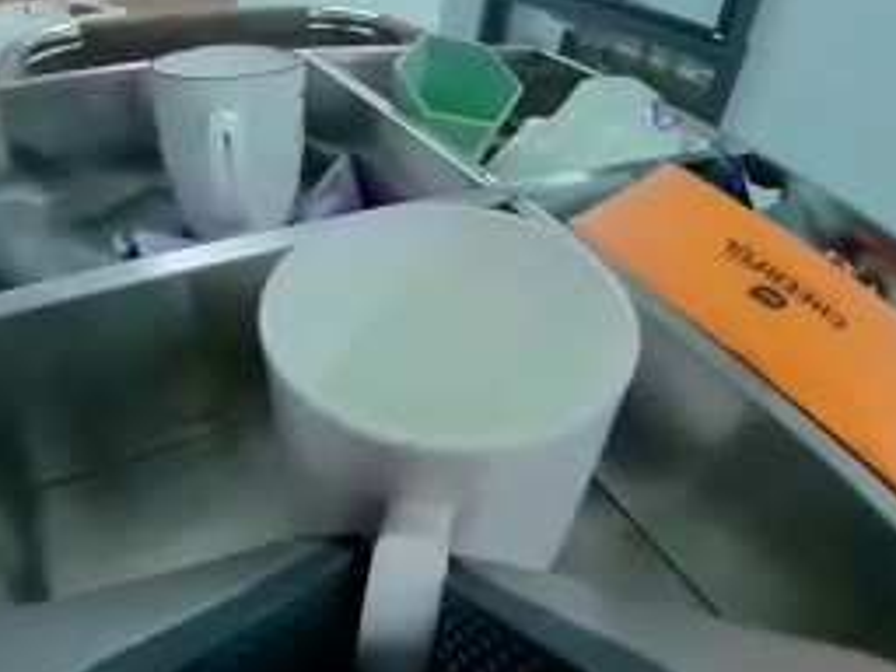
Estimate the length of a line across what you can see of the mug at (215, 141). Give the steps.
Real size ≈ 7.0 cm
Endpoints: (159, 141), (302, 141)
Size in pixels = 302 - 159 = 143 px
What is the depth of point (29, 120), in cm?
27.7
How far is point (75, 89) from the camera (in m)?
0.281
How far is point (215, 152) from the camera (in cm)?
22.8
